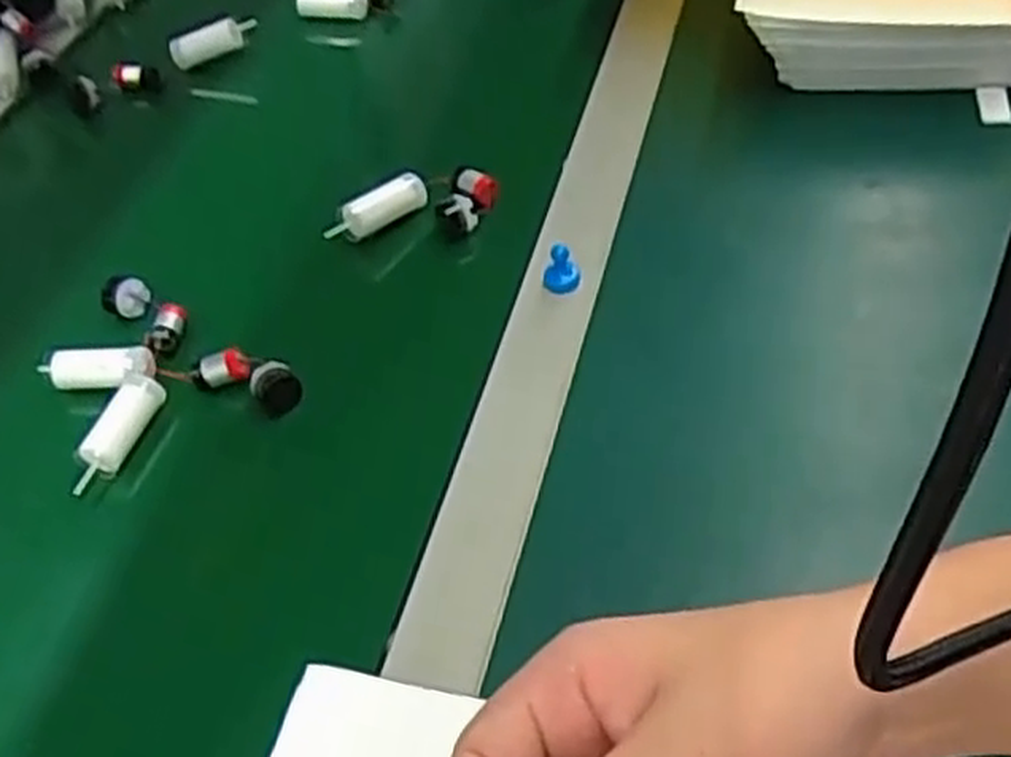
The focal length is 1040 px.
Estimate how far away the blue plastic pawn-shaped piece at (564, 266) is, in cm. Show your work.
Opposite edges: (561, 243), (561, 295)
Physical size ≈ 2.7 cm
Apparent size = 295 - 243 = 52 px
Distance = focal length × physical size / apparent size = 1040 × 2.7 / 52 = 54.0 cm
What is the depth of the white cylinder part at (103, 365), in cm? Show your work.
Opposite edges: (37, 370), (156, 365)
Physical size ≈ 6.1 cm
Apparent size = √((156 - 37)² + (370 - 365)²) = 119 px
Distance = focal length × physical size / apparent size = 1040 × 6.1 / 119 = 53.3 cm
